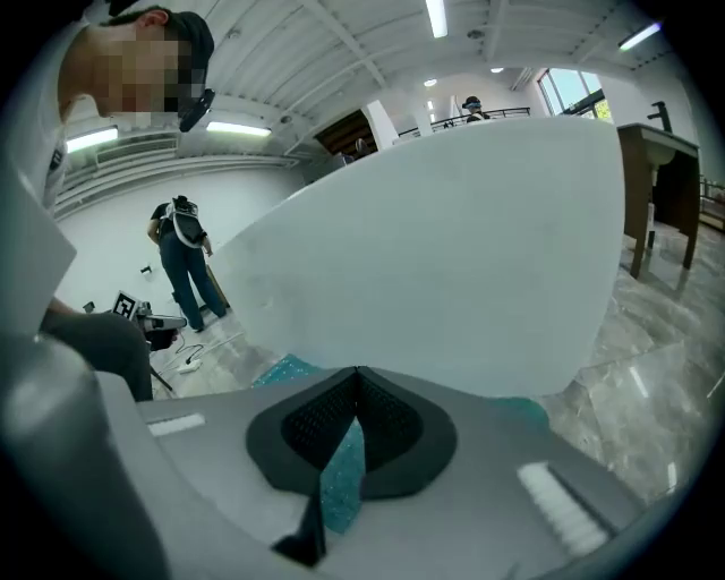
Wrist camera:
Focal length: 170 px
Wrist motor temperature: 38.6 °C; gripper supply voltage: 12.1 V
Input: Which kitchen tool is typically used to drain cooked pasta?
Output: A colander
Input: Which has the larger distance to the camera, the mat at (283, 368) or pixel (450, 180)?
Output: the mat at (283, 368)
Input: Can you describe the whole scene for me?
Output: A fisheye view past a grey and black gripper shows a bright room with white walls and a shiny, marble-look floor. A big smooth white object fills the middle, with teal material below it and a dark brown piece of furniture to the right. A few people are around, including one close by in a cap and one standing with their back turned.
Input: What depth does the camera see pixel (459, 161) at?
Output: around 19.6 centimetres
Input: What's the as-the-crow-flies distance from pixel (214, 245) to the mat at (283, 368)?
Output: around 355.9 centimetres
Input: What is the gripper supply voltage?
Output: 12.1 V
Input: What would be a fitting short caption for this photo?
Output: Gripper's view of a bright indoor space
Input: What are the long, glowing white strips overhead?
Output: They are ceiling lights.
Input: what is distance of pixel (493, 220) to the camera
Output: around 21.2 centimetres
